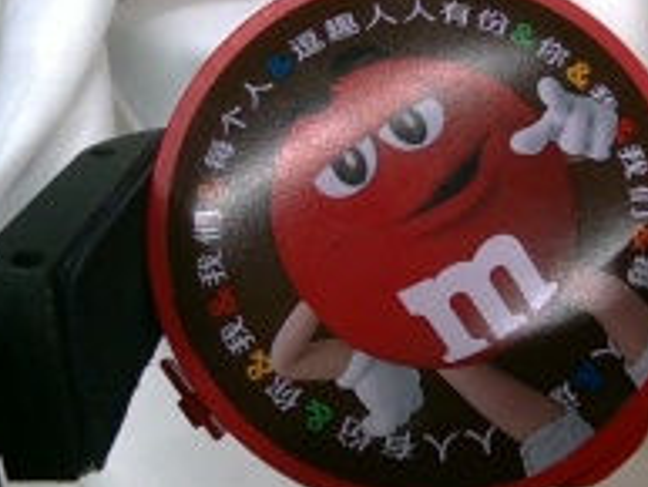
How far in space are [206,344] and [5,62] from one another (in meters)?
0.151

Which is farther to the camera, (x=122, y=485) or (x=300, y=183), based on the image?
(x=122, y=485)

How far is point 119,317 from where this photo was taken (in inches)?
3.09

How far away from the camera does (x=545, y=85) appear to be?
7.4 cm

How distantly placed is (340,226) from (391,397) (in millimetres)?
18

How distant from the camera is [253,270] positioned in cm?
7.5

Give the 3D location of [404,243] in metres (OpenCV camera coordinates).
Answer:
(0.008, 0.000, 0.074)

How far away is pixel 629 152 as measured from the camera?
7.4cm

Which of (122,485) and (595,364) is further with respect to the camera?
(122,485)

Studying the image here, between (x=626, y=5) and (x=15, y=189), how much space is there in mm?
178

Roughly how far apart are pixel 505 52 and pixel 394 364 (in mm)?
34

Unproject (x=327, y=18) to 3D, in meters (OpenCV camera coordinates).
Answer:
(0.000, -0.024, 0.075)

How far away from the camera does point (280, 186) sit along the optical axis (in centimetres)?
7.5

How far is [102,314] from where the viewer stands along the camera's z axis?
75mm

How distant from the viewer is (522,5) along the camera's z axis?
74mm

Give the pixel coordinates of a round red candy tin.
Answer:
[428, 233]

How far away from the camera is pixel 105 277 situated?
75mm
